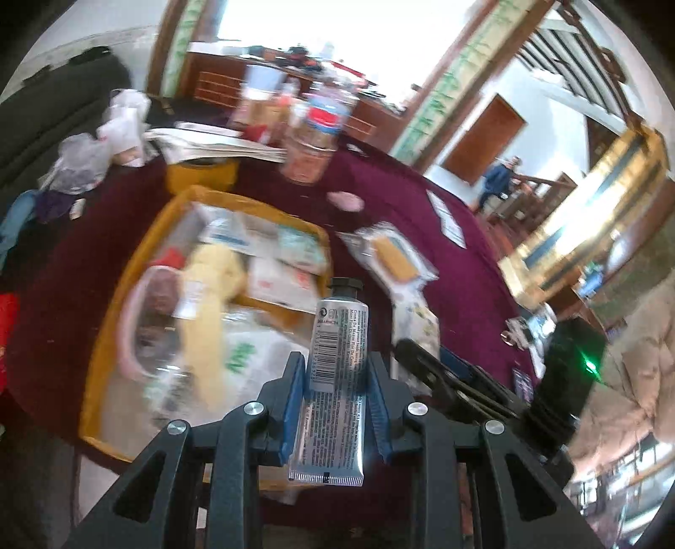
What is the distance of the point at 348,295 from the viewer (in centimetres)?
13.1

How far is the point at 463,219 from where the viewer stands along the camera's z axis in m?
0.75

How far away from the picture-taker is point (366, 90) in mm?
1007

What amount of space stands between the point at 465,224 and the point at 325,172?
495 mm

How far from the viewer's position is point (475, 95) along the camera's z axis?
2.991 feet

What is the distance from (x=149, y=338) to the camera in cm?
15.2

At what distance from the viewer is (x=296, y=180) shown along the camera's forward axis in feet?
1.40

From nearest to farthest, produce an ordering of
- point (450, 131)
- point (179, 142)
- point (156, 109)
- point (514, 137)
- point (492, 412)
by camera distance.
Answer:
point (492, 412) < point (179, 142) < point (156, 109) < point (450, 131) < point (514, 137)

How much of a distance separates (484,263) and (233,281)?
659 mm

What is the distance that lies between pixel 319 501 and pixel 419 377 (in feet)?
0.48

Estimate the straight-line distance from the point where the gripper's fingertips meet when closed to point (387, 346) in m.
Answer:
0.20

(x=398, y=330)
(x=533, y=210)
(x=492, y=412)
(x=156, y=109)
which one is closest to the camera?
(x=492, y=412)

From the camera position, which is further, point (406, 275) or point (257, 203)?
point (406, 275)

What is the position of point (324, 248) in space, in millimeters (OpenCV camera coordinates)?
(-12, -52, 316)

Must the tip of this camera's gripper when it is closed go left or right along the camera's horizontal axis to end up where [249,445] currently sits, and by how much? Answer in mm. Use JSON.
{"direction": "left", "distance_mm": 24}

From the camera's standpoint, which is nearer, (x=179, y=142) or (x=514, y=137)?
(x=179, y=142)

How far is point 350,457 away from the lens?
0.09 m

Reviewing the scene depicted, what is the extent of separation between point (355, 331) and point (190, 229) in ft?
0.69

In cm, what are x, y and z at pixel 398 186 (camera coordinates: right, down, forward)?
(17.8, -28.6, 65.0)

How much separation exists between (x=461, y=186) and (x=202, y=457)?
4.68 m

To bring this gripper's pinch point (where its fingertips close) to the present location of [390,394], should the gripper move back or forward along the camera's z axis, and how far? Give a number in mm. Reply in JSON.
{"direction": "back", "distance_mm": 42}

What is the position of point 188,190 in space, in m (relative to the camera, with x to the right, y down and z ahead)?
(-0.172, -0.120, 0.256)

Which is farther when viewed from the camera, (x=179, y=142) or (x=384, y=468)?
(x=179, y=142)

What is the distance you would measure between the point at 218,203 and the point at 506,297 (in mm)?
687

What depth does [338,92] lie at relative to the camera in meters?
0.44

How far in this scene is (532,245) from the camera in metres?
1.78

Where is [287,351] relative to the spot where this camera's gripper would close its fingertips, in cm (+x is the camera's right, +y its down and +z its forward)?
(-3.8, 1.5, 7.8)
